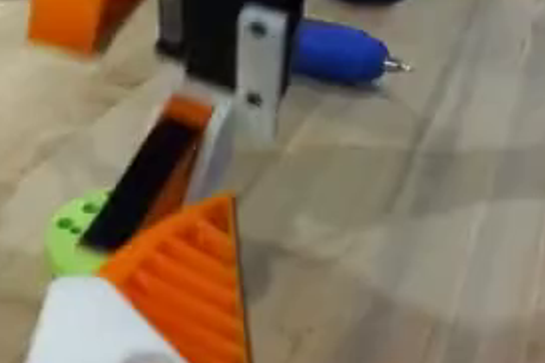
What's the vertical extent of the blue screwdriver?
45 mm
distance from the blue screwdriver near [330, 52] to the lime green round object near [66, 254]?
303 mm
